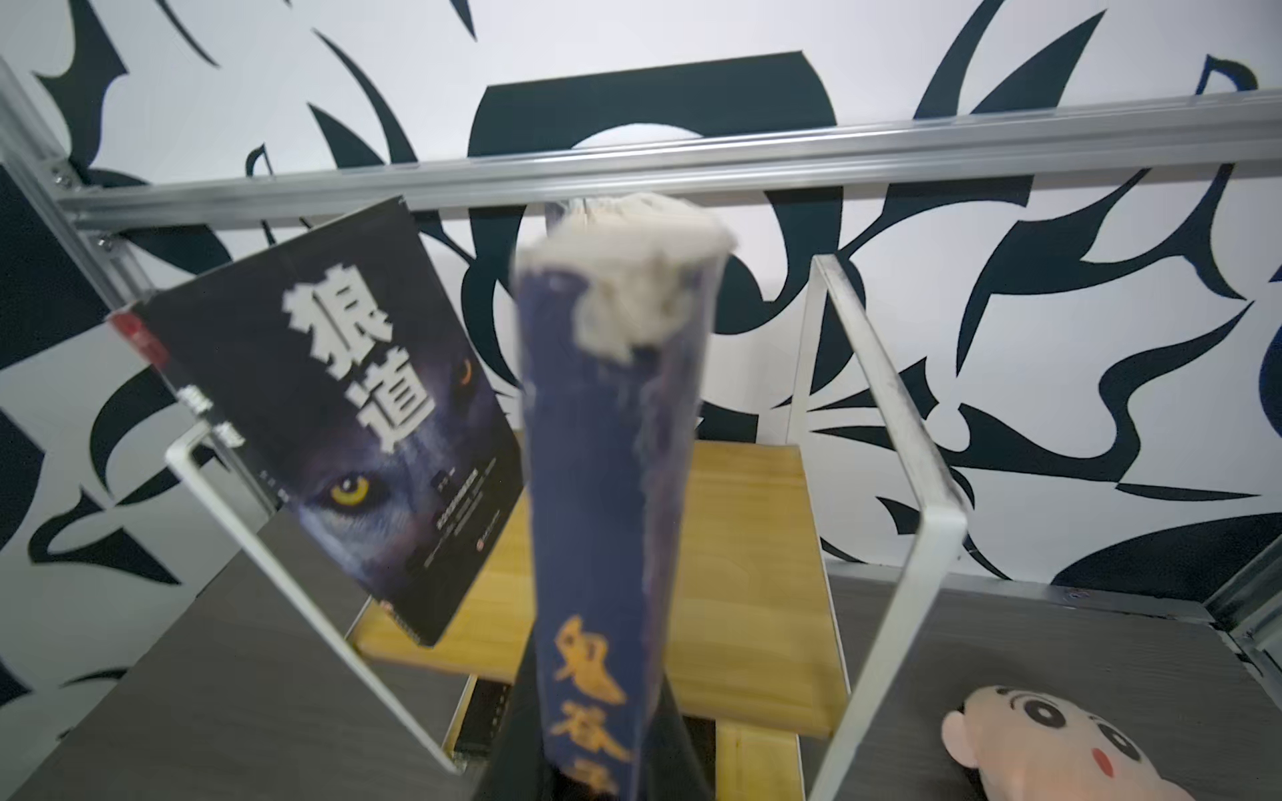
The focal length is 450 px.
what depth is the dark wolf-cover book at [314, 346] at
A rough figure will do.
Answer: 22 cm
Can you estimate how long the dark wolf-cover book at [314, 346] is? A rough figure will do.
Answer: 21 cm
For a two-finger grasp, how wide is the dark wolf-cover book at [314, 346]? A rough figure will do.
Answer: 14 cm
